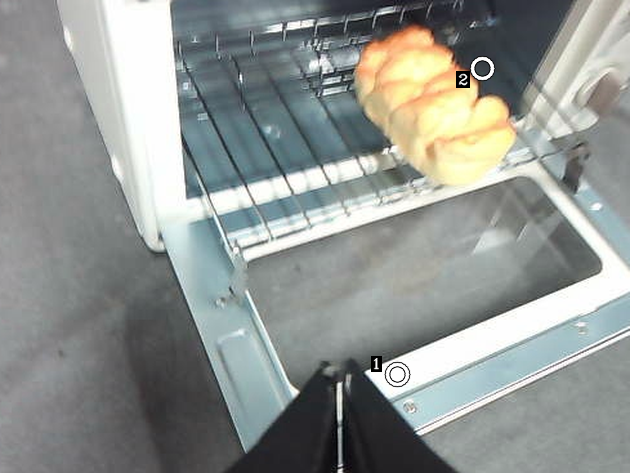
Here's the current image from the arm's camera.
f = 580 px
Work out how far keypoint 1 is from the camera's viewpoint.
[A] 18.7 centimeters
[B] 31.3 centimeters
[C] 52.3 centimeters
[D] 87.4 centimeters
[B]
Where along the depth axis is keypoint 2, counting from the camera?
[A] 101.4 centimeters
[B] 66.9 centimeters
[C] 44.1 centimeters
[C]
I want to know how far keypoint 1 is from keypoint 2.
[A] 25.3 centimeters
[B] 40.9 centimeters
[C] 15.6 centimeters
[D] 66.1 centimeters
[A]
